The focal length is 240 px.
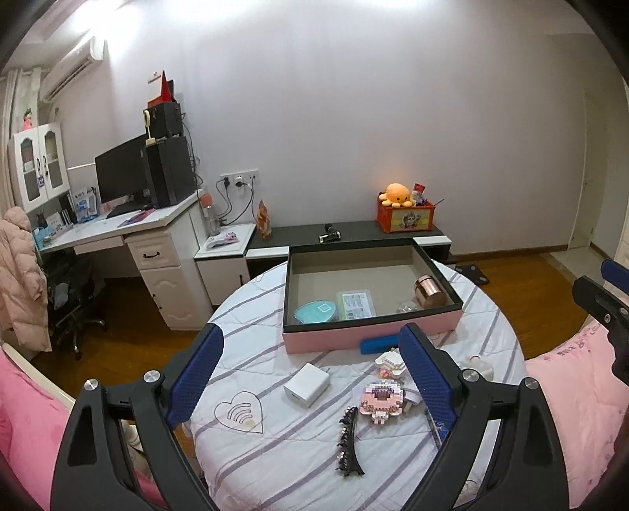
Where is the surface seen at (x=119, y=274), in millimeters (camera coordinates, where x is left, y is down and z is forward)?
(1782, 149, 1777)

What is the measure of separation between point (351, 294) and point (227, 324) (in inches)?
8.77

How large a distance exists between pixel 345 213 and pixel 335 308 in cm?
123.3

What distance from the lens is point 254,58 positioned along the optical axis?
102.9 cm

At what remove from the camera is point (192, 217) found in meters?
1.246

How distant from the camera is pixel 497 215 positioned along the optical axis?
153.3 centimetres

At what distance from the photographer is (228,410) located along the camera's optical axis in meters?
0.256

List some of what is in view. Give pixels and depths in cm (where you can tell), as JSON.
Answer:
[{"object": "pink block toy", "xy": [383, 399], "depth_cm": 24.6}, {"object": "glass bottle", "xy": [407, 306]}, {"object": "black hair clip", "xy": [347, 440], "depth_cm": 21.1}, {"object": "teal case", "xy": [317, 310], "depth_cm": 37.3}, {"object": "blue brush", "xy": [379, 344], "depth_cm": 32.4}, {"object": "clear packet", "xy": [355, 304]}]

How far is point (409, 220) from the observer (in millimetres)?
1333

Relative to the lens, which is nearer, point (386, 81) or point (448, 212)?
point (386, 81)

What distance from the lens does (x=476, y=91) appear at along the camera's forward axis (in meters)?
1.069

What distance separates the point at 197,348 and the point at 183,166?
1.413 metres

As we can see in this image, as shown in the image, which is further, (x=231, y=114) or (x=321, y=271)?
(x=231, y=114)

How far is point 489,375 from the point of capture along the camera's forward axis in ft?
0.707

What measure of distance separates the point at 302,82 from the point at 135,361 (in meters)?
1.917

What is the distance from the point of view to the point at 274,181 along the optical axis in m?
1.418

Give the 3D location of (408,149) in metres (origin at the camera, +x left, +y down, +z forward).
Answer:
(-0.633, -0.688, 1.326)

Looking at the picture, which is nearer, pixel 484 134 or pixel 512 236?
pixel 484 134
